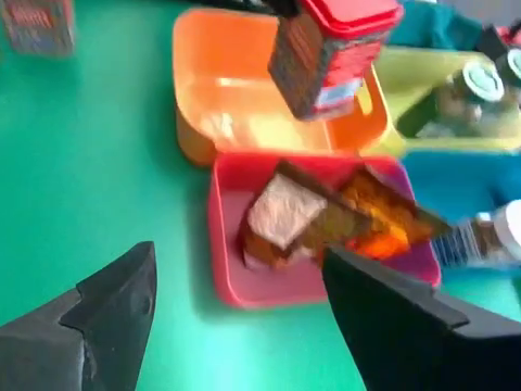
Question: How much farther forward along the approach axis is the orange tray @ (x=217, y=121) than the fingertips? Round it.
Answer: About 0.30 metres.

